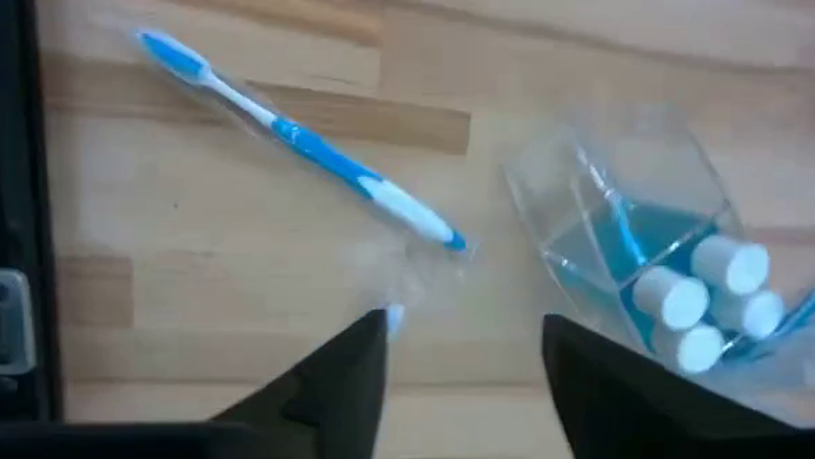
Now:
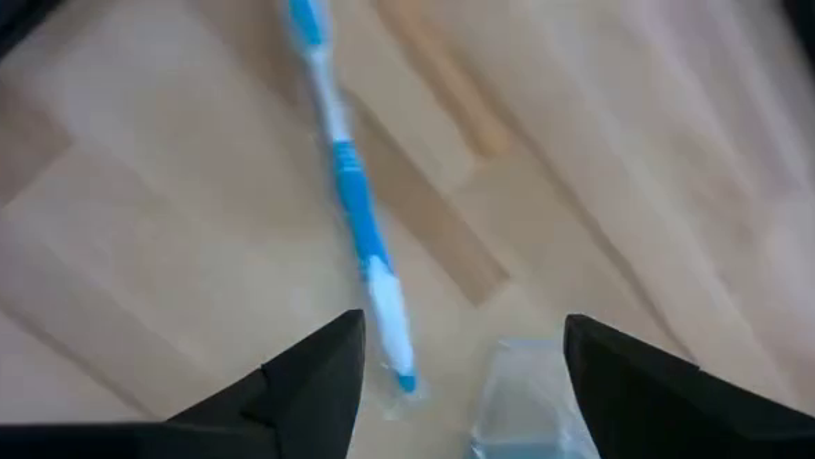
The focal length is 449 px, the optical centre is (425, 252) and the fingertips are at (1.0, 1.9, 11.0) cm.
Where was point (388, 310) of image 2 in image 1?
[400, 204]
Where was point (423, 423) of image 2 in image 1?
[492, 266]
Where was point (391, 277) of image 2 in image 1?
[384, 182]
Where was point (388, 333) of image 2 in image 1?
[413, 219]
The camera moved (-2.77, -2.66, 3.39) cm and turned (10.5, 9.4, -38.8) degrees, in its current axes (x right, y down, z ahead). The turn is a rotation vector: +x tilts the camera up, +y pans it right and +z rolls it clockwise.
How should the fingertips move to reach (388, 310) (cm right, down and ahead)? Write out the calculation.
Match in image 1: (400, 204)
Lens distortion: small
With the camera's turn undone = (400, 204) rotated by (-10.5, -9.4, 38.8) degrees = (340, 251)
Parallax in y = 251 - 310 = -59 px
Pixels from centre = 251 - 252 = -1 px
Depth = (focal length * move down - pixels from centre * move ahead) / parallax = (449 * (-2.66) - (-1) * 3.39) / (-59) = (-1194.34 - (-3.39)) / (-59) = -1190.95 / (-59) = 20.2 cm
Right of the camera = (x - centre x) * depth / focal length = (388 - 425) * 20.2 / 449 = -1.7 cm
Down from the camera = (y - centre y) * depth / focal length = (310 - 252) * 20.2 / 449 = 2.6 cm
Offset = (right, down, depth) - fingertips = (-1.7, 2.6, 20.2) - (1.0, 1.9, 11.0) = (-2.7, 0.7, 9.2) cm
Between the fingers? no
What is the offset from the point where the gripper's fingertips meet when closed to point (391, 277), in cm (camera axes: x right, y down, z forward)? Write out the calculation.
Match in image 1: (384, 182)
Lens distortion: small
With the camera's turn undone = (384, 182) rotated by (-10.5, -9.4, 38.8) degrees = (342, 224)
Parallax in y = 224 - 277 = -53 px
Pixels from centre = 224 - 252 = -28 px
Depth = (focal length * move down - pixels from centre * move ahead) / parallax = (449 * (-2.66) - (-28) * 3.39) / (-53) = (-1194.34 - (-94.92)) / (-53) = -1099.42 / (-53) = 20.7 cm
Right of the camera = (x - centre x) * depth / focal length = (391 - 425) * 20.7 / 449 = -1.6 cm
Down from the camera = (y - centre y) * depth / focal length = (277 - 252) * 20.7 / 449 = 1.2 cm
Offset = (right, down, depth) - fingertips = (-1.6, 1.2, 20.7) - (1.0, 1.9, 11.0) = (-2.6, -0.7, 9.7) cm
Between the fingers? no
